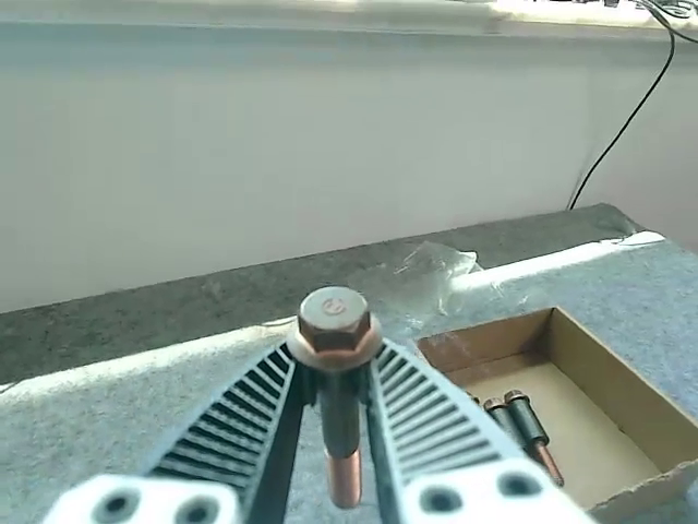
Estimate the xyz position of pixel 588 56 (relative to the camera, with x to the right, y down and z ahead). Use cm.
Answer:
(27.9, -23.8, 57.4)

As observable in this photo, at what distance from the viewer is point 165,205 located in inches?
18.19

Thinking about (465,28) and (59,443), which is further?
(465,28)

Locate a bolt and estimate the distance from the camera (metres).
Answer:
[335,377], 0.109 metres

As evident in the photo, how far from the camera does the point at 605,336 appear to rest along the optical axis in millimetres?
475

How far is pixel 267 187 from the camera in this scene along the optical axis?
49.6cm

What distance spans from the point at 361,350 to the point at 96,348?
383 millimetres

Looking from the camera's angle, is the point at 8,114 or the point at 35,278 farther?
the point at 35,278

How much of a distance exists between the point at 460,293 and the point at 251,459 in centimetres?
44.3

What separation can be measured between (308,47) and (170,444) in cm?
41.5

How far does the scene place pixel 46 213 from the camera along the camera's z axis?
1.384ft

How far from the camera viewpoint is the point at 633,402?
14.32 inches

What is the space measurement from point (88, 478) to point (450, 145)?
1.523 ft

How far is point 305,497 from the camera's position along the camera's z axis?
31.6cm

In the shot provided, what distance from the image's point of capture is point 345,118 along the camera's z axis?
49.1 cm

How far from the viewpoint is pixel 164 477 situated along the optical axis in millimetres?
83

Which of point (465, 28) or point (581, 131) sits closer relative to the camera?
point (465, 28)

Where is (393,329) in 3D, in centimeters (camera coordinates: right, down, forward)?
(4.2, 6.4, 46.2)
